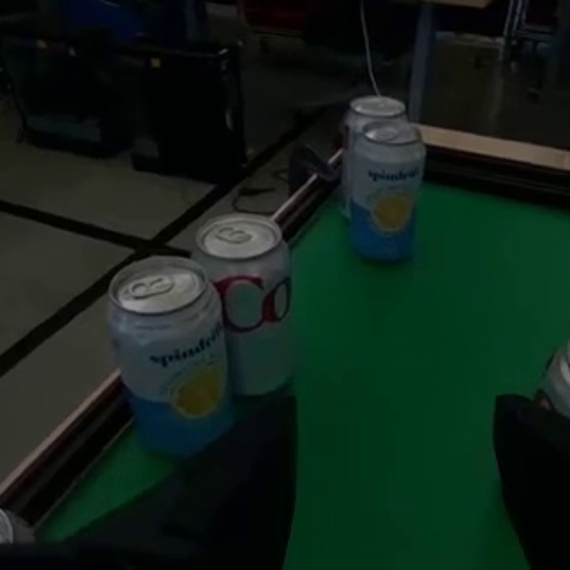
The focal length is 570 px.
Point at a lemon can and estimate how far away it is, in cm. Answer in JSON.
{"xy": [387, 157], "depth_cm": 49.8}
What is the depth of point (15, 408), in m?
1.526
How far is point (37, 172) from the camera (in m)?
2.622
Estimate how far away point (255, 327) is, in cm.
37.3
